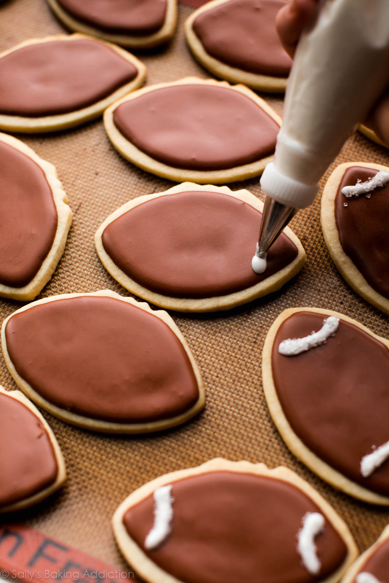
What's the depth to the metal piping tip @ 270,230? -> 287 mm
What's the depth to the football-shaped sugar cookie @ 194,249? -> 310 mm
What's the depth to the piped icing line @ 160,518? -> 268 mm
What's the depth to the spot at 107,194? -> 336 mm
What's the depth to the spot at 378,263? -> 306 mm
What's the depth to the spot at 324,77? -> 231 mm
